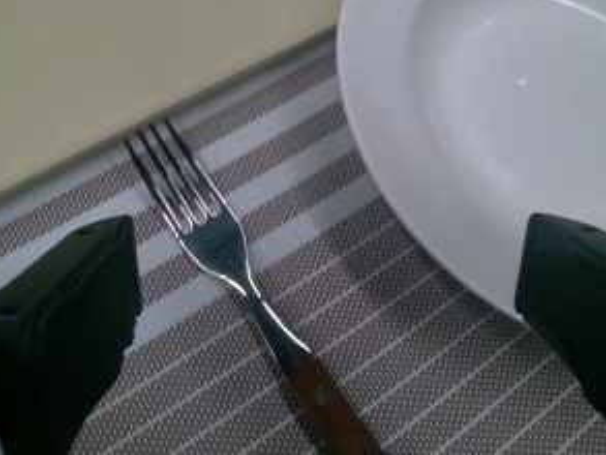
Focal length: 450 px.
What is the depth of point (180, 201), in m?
0.180
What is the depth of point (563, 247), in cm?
8.1
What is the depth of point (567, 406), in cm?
17.1
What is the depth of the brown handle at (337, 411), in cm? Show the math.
Physical span ~ 1.3 cm
Edge pixels: (318, 425), (348, 404)
Span in the image = sqrt((348 - 318)**2 + (425 - 404)**2) = 37 px
Distance = focal length * physical span / span in the image = 450 * 1.3 / 37 = 15.8 cm
